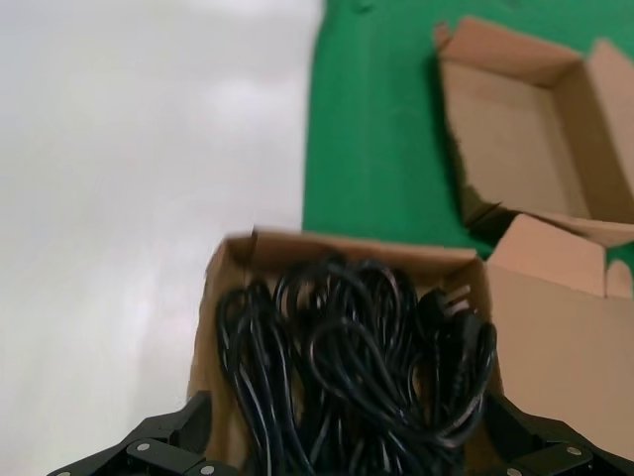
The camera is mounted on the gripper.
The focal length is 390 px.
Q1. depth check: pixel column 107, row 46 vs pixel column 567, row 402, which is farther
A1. pixel column 107, row 46

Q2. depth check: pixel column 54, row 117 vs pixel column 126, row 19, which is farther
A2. pixel column 126, row 19

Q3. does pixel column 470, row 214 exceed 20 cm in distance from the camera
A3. yes

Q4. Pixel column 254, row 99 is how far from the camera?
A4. about 38.6 cm

